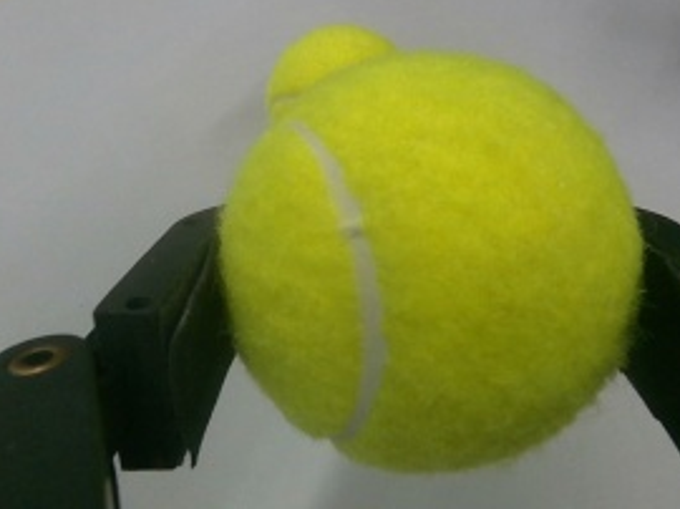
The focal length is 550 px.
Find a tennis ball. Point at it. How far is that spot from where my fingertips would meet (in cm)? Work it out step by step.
Where the fingertips would meet: pixel (412, 243), depth ≈ 11.4 cm
Tennis ball: pixel (434, 245), depth ≈ 6.3 cm
Ahead = object depth - fingertip depth = 6.3 - 11.4 = -5.1 cm
Right of the fingertips ≈ -0.2 cm
Down from the fingertips ≈ -0.3 cm
Distance = √(ahead² + right² + down²) = √((-5.1)² + (-0.2)² + (-0.3)²) = 5.1 cm
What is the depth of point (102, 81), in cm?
28.4
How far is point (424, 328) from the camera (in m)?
0.066
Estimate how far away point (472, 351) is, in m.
0.066
